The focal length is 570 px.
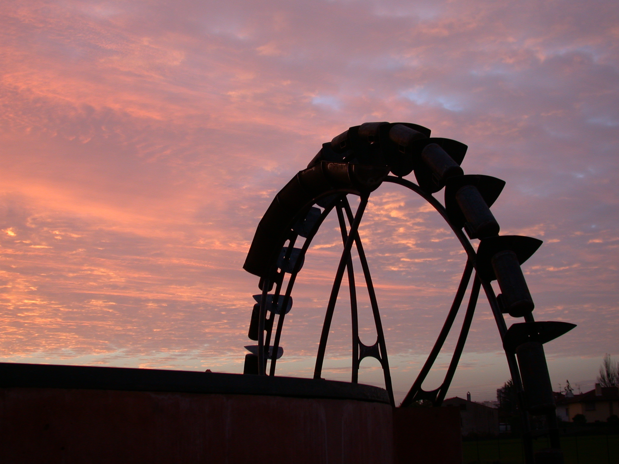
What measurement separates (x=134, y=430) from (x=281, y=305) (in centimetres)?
1036

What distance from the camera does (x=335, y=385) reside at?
6.30 meters

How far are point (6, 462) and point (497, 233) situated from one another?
6481 millimetres

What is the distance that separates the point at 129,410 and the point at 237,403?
0.99 meters

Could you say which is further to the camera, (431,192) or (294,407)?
(431,192)

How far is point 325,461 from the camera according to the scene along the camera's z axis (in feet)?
19.4

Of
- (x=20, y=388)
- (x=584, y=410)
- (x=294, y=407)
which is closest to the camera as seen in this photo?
(x=20, y=388)

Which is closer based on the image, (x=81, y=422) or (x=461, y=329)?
(x=81, y=422)

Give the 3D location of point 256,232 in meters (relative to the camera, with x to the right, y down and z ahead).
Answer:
(-1.32, 0.01, 14.09)

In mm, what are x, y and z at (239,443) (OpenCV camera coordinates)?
(-653, 1965, 5277)

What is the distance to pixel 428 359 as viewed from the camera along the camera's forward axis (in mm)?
10719

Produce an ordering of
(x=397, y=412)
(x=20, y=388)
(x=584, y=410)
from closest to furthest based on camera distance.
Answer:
(x=20, y=388), (x=397, y=412), (x=584, y=410)

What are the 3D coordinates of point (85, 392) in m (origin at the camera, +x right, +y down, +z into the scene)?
(-1.89, 1.36, 4.79)

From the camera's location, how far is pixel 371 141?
36.5ft

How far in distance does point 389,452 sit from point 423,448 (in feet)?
7.12

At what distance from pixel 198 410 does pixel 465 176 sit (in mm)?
5392

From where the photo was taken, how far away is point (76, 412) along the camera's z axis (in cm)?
473

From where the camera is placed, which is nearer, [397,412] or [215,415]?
[215,415]

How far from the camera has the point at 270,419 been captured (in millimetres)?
5527

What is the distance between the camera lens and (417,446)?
389 inches

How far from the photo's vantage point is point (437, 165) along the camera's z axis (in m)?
9.01

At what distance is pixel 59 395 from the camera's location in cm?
471

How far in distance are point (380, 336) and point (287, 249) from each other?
12.2 ft
